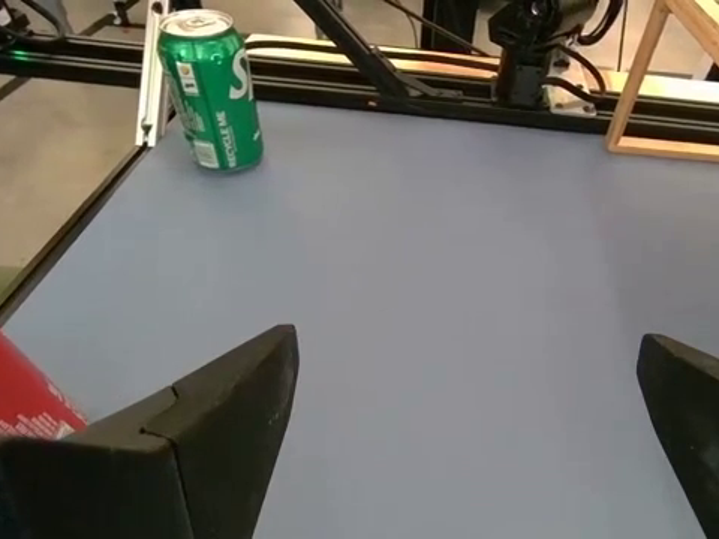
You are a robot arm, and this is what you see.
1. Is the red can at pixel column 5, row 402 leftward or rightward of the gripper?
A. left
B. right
A.
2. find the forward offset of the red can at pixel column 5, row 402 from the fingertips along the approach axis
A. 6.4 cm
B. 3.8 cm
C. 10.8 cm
A.
